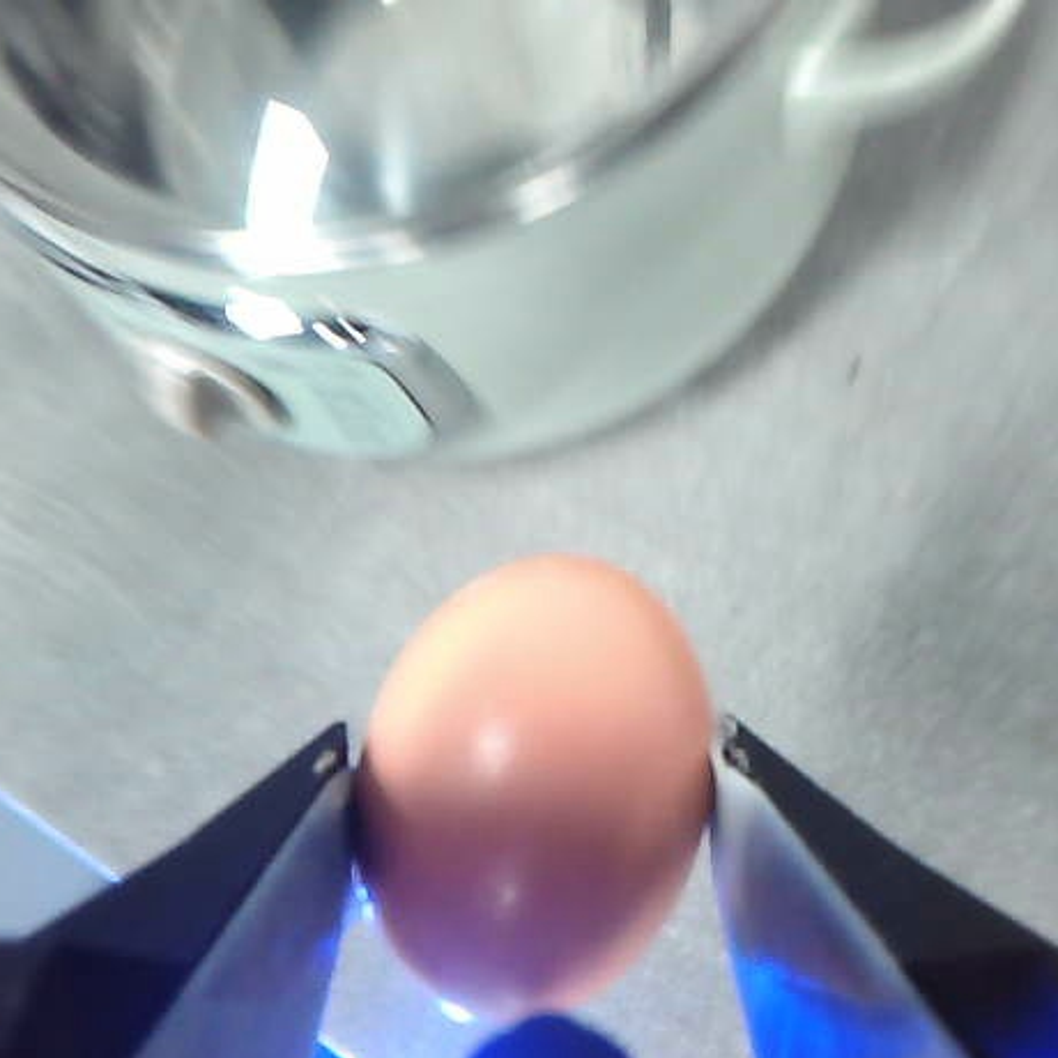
> Tell me the width of the egg near (532,771) in the real world.
A. 15.4 centimetres
B. 7.9 centimetres
C. 4.1 centimetres
C.
> Can you tell how far the egg near (532,771) is from the camera?
A. 17.4 centimetres
B. 7.0 centimetres
C. 4.4 centimetres
D. 11.0 centimetres
D.
